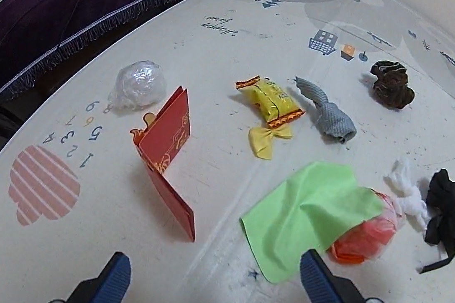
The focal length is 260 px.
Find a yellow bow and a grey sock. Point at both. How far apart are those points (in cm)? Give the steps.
Yellow bow: pixel (268, 138), depth ≈ 31.9 cm
Grey sock: pixel (328, 113), depth ≈ 31.6 cm
Gap across the image ≈ 9.5 cm
Depth gap = 31.9 - 31.6 = 0.3 cm
Straight-line distance = √(gap across the image² + depth gap²) = √(9.5² + 0.3²) = 9.5 cm
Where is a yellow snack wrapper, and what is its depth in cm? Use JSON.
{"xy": [270, 103], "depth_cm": 31.9}
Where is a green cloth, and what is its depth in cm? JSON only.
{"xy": [301, 217], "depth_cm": 28.0}
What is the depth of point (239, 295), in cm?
24.5
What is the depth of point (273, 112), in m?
0.32
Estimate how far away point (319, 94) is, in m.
0.32
